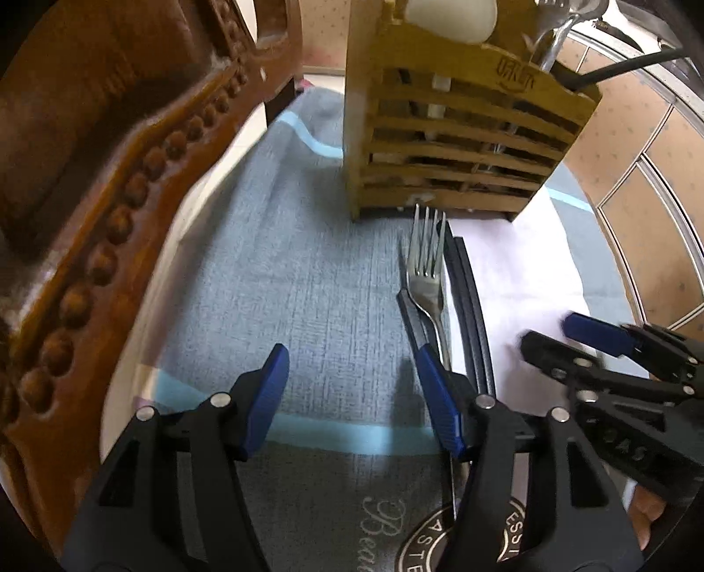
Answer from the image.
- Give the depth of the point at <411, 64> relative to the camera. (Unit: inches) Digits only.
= 3.3
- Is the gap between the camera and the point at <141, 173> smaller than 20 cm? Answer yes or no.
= yes
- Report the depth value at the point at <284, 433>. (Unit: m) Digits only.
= 0.116
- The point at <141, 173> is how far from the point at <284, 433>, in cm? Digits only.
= 12.9
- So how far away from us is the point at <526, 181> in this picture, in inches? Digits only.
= 6.2
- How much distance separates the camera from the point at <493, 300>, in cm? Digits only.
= 16.5
